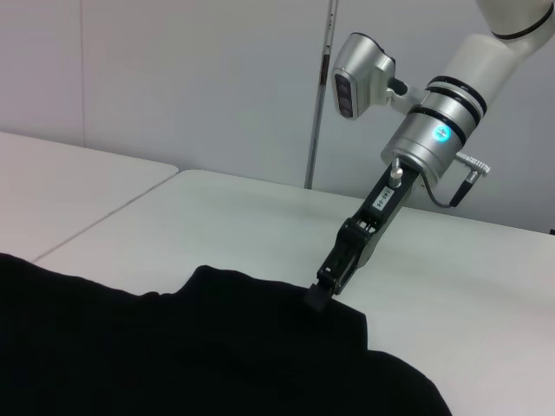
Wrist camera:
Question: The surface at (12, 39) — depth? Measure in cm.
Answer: 84.5 cm, roughly.

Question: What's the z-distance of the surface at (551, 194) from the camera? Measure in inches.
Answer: It's 30.4 in away.

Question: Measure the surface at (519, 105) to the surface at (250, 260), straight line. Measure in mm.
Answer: About 458 mm apart.

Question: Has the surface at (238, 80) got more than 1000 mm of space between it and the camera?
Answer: No

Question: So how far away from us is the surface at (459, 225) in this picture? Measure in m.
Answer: It's about 0.718 m away.

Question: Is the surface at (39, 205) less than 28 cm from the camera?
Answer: No

